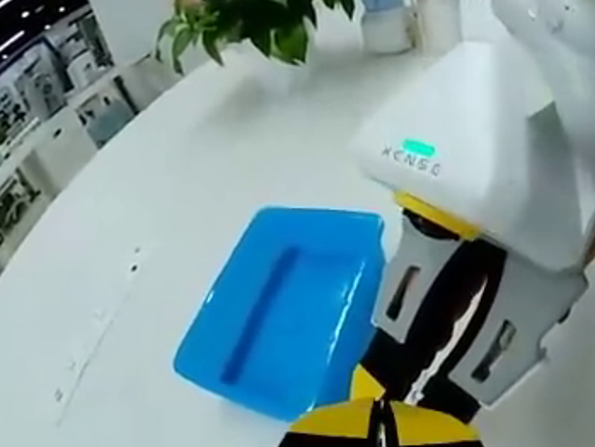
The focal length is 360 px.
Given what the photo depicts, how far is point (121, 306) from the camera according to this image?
1.339 ft

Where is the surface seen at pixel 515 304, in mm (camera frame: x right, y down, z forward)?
(79, 31, 113)

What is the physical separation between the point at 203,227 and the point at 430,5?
0.556 meters

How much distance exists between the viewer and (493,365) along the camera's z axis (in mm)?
117

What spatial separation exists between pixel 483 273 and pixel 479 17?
87.6 cm

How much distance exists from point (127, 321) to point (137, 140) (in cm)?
55.6

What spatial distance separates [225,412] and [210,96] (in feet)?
2.420

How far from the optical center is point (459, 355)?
0.128 meters

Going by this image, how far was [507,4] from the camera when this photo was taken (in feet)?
0.236

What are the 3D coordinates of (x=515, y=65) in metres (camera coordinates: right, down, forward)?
(0.053, -0.041, 0.073)

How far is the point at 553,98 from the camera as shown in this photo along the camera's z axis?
6.5 cm

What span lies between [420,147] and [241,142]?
1.722 ft

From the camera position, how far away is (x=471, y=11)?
0.778 m

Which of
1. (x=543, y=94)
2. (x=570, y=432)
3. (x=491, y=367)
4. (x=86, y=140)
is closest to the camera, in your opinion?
(x=543, y=94)

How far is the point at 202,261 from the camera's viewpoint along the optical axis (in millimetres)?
407

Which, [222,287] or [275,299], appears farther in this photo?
[275,299]

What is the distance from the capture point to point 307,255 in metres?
0.350

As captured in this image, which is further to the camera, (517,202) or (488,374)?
(488,374)

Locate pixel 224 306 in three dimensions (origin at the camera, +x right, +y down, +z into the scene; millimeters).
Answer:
(-64, 68, 295)

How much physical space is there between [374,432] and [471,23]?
2.971 ft

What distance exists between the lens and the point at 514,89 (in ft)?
0.236

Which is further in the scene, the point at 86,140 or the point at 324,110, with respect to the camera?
the point at 86,140

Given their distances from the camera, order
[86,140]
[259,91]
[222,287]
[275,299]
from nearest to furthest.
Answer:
[222,287], [275,299], [259,91], [86,140]
